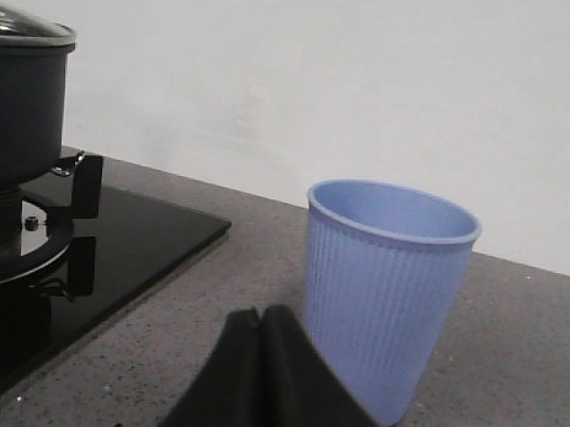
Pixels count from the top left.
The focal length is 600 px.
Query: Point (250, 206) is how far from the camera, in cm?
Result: 58.9 centimeters.
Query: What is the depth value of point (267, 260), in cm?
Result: 48.2 centimeters.
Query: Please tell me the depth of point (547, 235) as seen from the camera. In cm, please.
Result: 55.8 centimeters.
